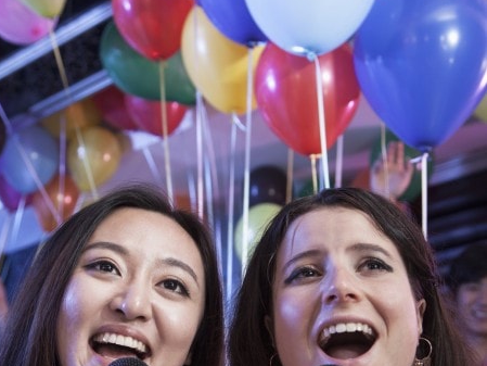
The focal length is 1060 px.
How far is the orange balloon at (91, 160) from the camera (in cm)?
532.4
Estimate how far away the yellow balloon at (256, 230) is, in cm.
456.6
